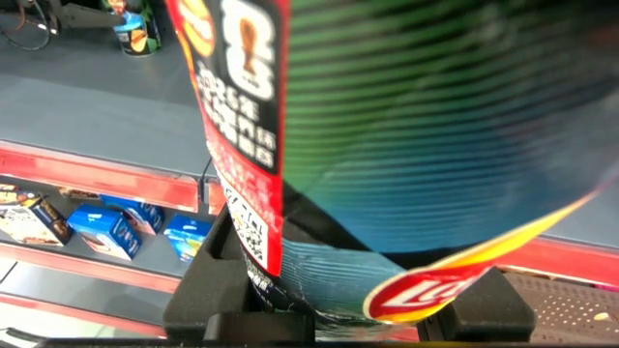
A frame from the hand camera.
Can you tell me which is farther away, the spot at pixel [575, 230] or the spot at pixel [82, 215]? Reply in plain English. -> Comparing how far the spot at pixel [575, 230] and the spot at pixel [82, 215] are from the camera, the farther is the spot at pixel [82, 215].
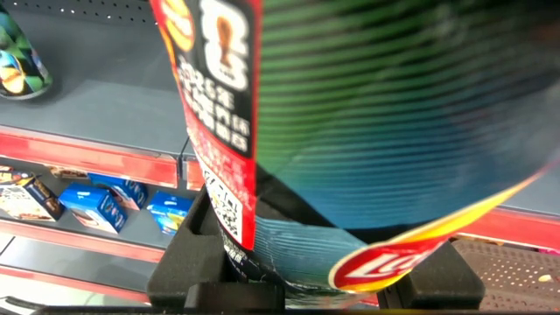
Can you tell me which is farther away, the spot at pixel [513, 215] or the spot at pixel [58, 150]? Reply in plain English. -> Comparing how far the spot at pixel [513, 215] and the spot at pixel [58, 150] are from the camera, the farther is the spot at pixel [58, 150].
